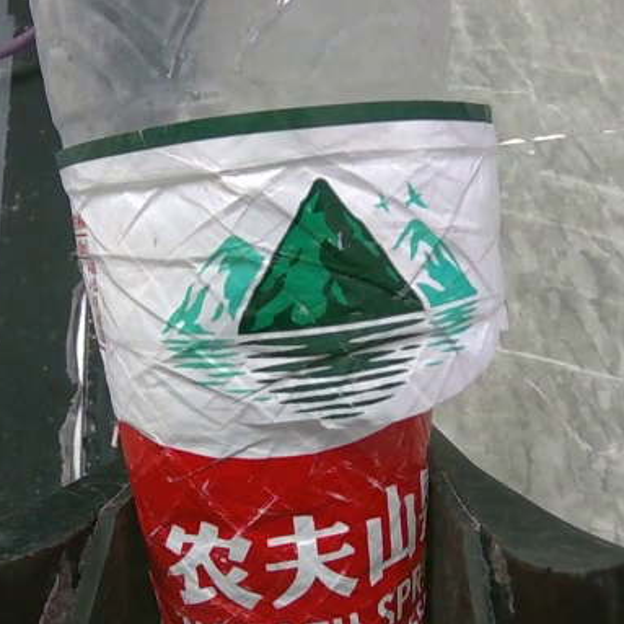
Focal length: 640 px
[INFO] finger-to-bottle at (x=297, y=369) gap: 7.8 cm.
